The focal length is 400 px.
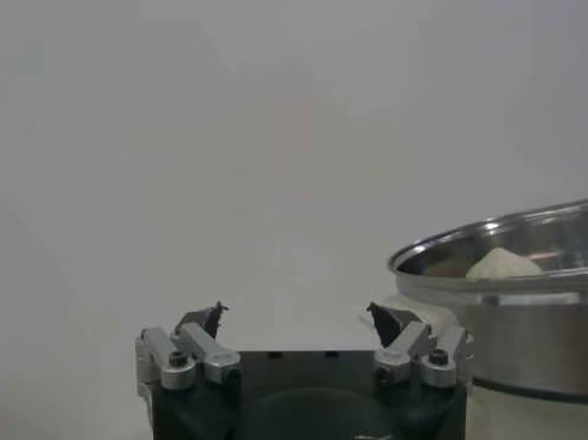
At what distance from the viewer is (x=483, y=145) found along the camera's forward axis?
698 millimetres

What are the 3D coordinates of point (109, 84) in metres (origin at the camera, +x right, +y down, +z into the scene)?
(-0.286, -0.210, 0.596)

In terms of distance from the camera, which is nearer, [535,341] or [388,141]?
[535,341]

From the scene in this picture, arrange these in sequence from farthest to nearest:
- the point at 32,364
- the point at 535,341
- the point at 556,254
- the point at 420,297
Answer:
the point at 32,364
the point at 556,254
the point at 420,297
the point at 535,341

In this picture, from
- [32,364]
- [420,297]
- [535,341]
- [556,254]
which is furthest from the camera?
[32,364]

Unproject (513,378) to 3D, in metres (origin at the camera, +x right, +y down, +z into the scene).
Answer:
(0.131, 0.095, 0.239)

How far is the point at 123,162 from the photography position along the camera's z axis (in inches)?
23.94

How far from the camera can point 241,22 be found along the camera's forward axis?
2.032 feet

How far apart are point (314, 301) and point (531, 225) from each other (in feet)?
1.138

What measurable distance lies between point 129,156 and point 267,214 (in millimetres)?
237

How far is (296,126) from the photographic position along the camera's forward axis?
64.6 centimetres

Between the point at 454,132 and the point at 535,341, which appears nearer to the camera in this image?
the point at 535,341

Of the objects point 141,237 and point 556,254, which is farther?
point 141,237

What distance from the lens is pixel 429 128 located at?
2.235 feet

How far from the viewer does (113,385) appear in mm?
630

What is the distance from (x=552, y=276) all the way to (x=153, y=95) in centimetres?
57.7

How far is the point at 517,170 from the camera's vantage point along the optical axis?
2.332 feet

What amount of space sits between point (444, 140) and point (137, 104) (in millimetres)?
513

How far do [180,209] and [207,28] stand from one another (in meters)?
0.290

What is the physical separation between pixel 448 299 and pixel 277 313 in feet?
1.408

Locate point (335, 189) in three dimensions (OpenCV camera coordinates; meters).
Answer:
(0.069, -0.051, 0.663)

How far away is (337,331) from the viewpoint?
2.230ft

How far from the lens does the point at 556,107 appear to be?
2.352ft
